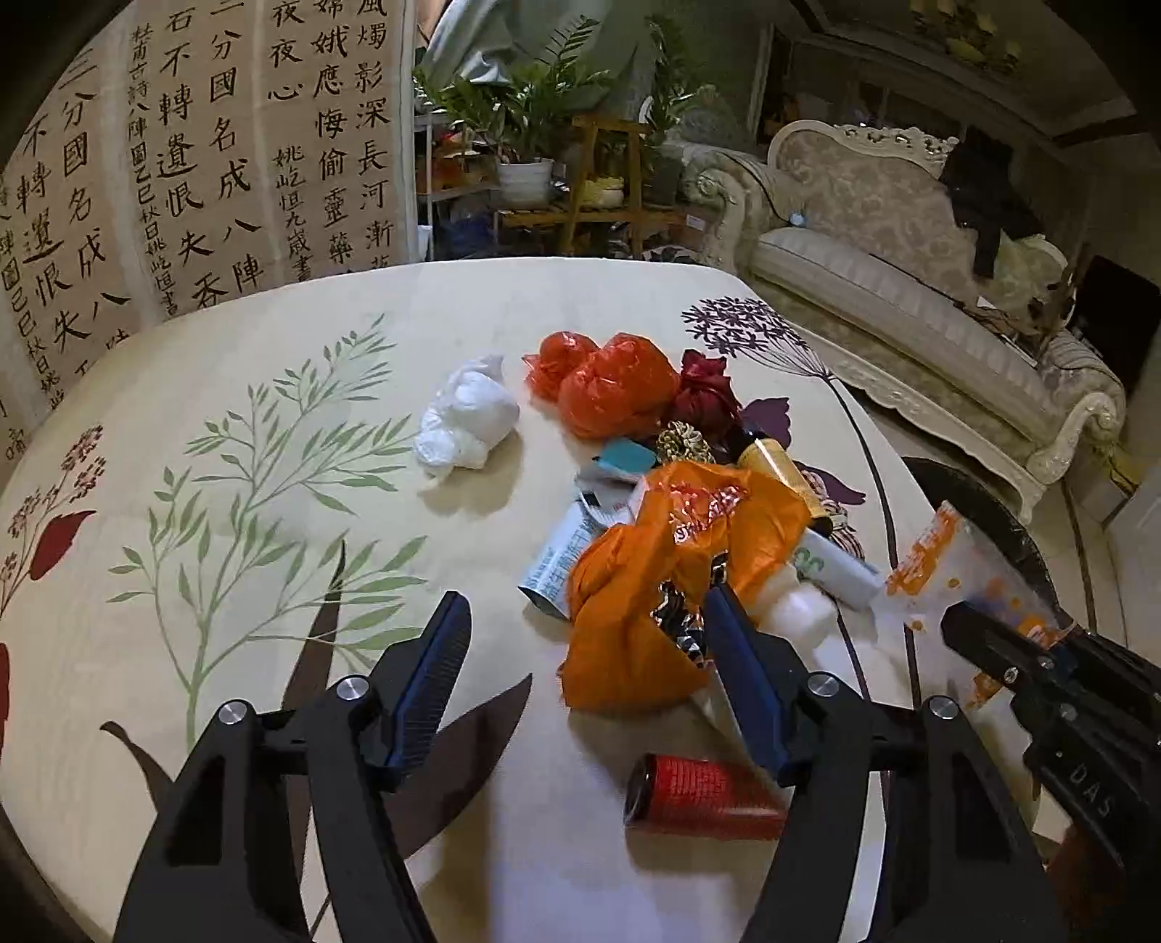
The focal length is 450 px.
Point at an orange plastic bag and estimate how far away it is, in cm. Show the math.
Position in the image: (622, 391)
Endpoints: (574, 434), (664, 356)
Apparent size = √((664 - 574)² + (434 - 356)²) = 119 px
True size ≈ 5.5 cm
Distance = focal length × true size / apparent size = 450 × 5.5 / 119 = 20.8 cm
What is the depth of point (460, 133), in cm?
118.1
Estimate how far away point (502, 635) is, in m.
0.144
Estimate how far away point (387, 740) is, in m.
0.062
